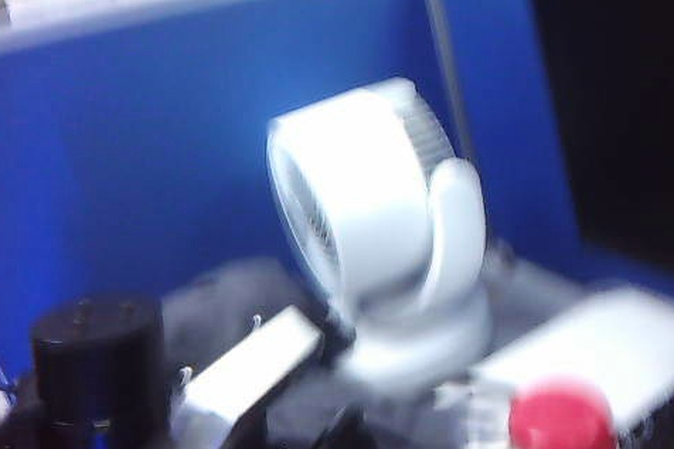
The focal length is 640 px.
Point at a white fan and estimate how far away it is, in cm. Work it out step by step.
Position in the image: (383, 211)
Edge pixels: (308, 268), (482, 203)
Apparent span = √((482 − 308)² + (268 − 203)²) = 186 px
Real span ≈ 17.9 cm
Depth = focal length × real span / apparent span = 640 × 17.9 / 186 = 61.6 cm
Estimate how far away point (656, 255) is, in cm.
40.5
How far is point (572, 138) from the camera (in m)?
0.426
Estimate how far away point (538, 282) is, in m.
0.786
